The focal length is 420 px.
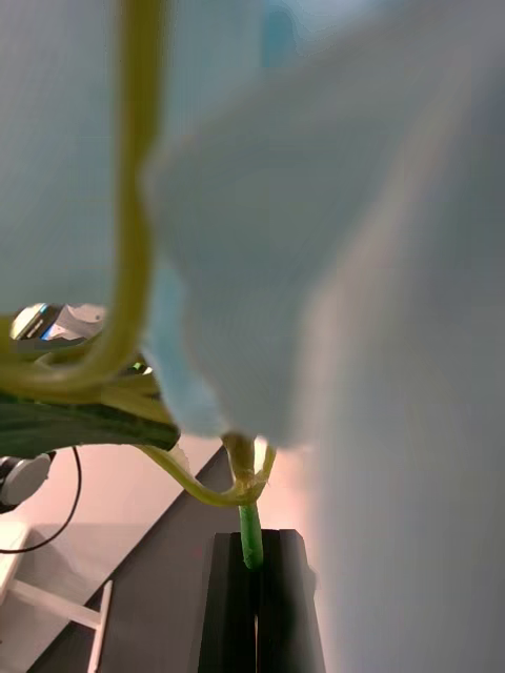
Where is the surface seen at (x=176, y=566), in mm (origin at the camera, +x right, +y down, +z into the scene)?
(-410, 1323, 2375)

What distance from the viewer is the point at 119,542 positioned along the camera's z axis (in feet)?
9.231

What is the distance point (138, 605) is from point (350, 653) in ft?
8.110

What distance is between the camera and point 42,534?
2.525m

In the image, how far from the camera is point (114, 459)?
2596 mm

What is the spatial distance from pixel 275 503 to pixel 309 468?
0.092m

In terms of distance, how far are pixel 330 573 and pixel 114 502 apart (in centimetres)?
248.9

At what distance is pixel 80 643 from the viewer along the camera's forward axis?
2.559 meters

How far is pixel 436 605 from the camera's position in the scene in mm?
415

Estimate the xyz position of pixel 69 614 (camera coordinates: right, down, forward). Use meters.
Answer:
(-1.155, 1.806, 2.665)

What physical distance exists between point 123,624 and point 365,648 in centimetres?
257.8

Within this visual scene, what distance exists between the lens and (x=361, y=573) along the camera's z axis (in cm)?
50.4

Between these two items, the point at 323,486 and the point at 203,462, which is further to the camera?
the point at 203,462

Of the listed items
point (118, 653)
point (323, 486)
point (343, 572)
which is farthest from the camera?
point (118, 653)

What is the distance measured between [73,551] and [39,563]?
8.49 inches

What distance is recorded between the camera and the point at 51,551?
2.685m

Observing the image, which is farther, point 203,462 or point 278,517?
point 203,462

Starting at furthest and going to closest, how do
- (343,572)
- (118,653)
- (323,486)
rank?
(118,653), (323,486), (343,572)

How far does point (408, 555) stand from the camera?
18.50 inches

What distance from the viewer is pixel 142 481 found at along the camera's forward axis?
2.713 meters

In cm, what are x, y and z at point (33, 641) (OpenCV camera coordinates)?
(-138.6, 197.2, 265.1)

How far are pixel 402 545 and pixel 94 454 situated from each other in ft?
7.880
